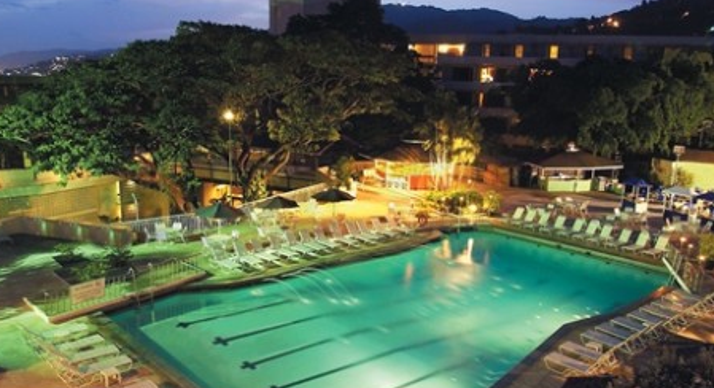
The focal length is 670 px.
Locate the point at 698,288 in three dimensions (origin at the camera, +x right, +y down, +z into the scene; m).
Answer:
(9.42, 2.60, 17.95)

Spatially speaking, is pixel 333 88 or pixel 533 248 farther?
pixel 333 88

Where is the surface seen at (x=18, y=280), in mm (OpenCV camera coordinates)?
(-8995, 2318, 18202)

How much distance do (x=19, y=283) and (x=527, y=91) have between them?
2889 cm

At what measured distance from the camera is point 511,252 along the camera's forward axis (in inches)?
939

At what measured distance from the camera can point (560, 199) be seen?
99.6 feet

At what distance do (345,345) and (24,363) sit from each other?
659cm

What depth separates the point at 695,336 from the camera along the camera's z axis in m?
14.6

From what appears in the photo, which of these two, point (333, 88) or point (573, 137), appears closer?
point (333, 88)

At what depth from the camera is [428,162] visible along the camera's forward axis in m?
34.3

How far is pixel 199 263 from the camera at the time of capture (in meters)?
20.1

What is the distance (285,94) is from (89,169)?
855 cm

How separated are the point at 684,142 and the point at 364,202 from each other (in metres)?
20.3

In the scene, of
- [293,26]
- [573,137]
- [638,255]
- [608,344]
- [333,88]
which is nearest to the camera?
[608,344]

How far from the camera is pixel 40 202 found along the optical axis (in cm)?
3058

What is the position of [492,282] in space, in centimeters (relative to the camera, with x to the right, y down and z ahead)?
(417, 272, 2039)

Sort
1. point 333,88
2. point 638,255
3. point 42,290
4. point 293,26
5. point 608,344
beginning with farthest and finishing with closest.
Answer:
1. point 293,26
2. point 333,88
3. point 638,255
4. point 42,290
5. point 608,344

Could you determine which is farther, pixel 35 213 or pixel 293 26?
pixel 293 26

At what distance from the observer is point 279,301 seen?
18249 mm

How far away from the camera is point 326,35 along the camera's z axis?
1122 inches

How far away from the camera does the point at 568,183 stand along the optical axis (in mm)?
33964

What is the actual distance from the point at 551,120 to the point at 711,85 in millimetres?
8449

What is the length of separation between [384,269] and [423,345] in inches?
241
